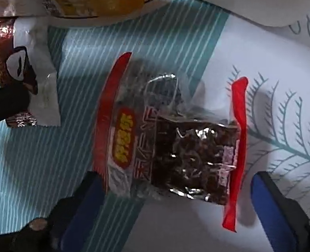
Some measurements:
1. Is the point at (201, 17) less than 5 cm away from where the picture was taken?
Nope
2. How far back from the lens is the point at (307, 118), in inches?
4.6 in
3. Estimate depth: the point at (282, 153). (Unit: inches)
4.8 in
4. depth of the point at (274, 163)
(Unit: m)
0.124 m
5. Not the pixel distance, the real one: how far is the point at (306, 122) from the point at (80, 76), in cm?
13.7 cm
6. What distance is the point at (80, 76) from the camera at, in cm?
14.6 cm
